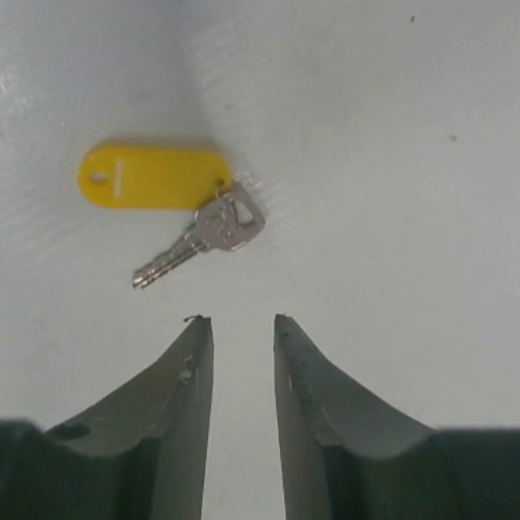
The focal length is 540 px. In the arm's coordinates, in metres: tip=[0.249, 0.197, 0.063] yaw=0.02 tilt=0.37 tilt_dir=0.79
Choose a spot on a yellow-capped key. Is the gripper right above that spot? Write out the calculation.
Yellow-capped key: at (124, 174)
Spot straight below the gripper: (204, 233)
Offset right in the picture: about -0.024 m
Offset up in the picture: about 0.026 m
Picture right, in the arm's axes = (cos(yaw), sin(yaw)) = (cos(0.02), sin(0.02)) = (1.000, 0.020)
Picture up, in the arm's axes = (-sin(yaw), cos(yaw)) = (-0.020, 1.000)
Move = offset right * picture right + offset up * picture up = -0.024 * (1.000, 0.020) + 0.026 * (-0.020, 1.000) = (-0.025, 0.026) m
New position = tip + move = (0.249, 0.197) + (-0.025, 0.026) = (0.224, 0.223) m
Distance to move = sqrt((-0.025)^2 + 0.026^2) = 0.036 m
Lined up (within 0.02 m)? 0.036 >= 0.02, so no
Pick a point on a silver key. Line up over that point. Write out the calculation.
Silver key: at (220, 229)
Spot straight below the gripper: (204, 233)
Offset right in the picture: about 0.005 m
Offset up in the picture: about 0.000 m
Picture right, in the arm's axes = (cos(yaw), sin(yaw)) = (cos(0.02), sin(0.02)) = (1.000, 0.020)
Picture up, in the arm's axes = (-sin(yaw), cos(yaw)) = (-0.020, 1.000)
Move = offset right * picture right + offset up * picture up = 0.005 * (1.000, 0.020) + 0.000 * (-0.020, 1.000) = (0.005, 0.000) m
New position = tip + move = (0.249, 0.197) + (0.005, 0.000) = (0.254, 0.197) m
Distance to move = sqrt(0.005^2 + 0.000^2) = 0.005 m
Lined up to begin with (within 0.02 m)? 0.005 < 0.02, so yes
